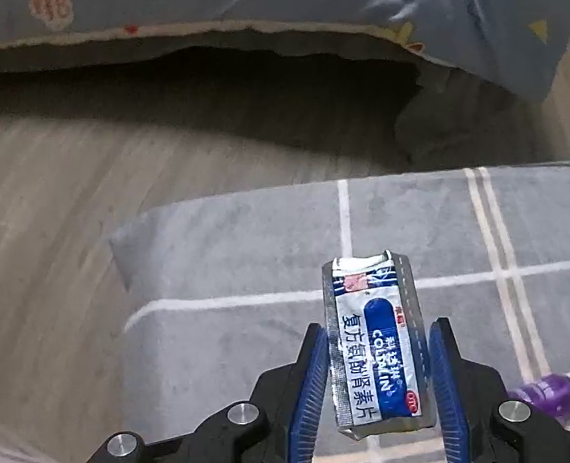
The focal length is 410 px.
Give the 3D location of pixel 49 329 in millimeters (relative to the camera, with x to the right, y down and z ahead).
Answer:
(-369, 143, 547)

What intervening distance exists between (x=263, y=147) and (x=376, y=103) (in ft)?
0.806

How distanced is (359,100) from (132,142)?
0.458m

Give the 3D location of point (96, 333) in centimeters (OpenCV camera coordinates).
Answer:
(-27.9, 14.1, 53.8)

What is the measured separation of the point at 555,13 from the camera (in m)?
0.417

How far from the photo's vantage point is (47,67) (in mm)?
883

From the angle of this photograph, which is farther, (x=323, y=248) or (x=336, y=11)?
(x=336, y=11)

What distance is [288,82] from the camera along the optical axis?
2.722ft

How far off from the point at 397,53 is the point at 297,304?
1.573 ft

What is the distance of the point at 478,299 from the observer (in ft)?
0.902

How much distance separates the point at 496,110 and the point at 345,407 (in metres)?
0.710

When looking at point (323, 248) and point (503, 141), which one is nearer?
point (323, 248)

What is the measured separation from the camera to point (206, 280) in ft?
0.999

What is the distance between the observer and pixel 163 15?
0.641m

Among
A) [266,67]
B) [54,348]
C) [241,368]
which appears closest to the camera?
[241,368]

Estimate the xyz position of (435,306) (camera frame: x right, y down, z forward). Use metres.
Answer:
(0.106, 0.054, 0.276)

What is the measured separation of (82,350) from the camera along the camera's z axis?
0.524 meters

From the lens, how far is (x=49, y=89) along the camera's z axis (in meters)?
0.943

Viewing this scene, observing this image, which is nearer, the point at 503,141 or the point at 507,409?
the point at 507,409

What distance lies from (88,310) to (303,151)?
0.438 m

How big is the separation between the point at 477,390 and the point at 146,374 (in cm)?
24.4

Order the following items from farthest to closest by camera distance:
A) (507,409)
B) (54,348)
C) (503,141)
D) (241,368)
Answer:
(503,141) > (54,348) > (241,368) > (507,409)

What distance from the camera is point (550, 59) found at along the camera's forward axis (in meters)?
0.467
